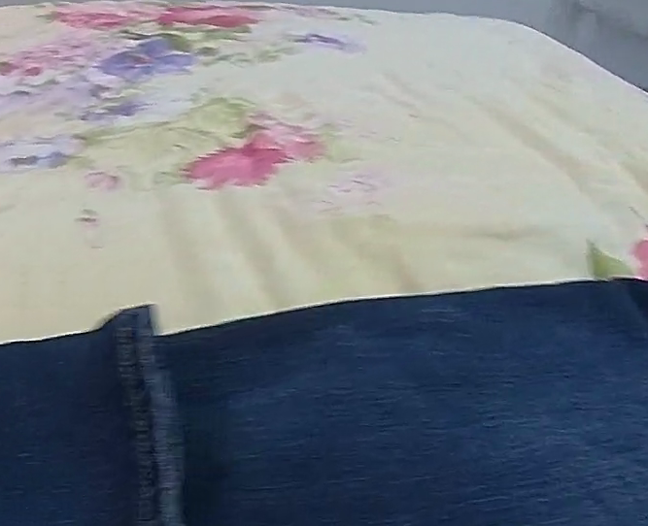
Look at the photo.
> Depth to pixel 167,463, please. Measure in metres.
0.216 m or so.
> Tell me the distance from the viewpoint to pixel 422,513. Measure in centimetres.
23.3 cm or so.
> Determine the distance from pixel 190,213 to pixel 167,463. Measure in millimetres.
~219 mm
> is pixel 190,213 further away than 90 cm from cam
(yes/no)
no
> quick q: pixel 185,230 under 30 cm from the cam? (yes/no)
no
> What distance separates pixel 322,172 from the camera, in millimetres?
About 466 mm from the camera.
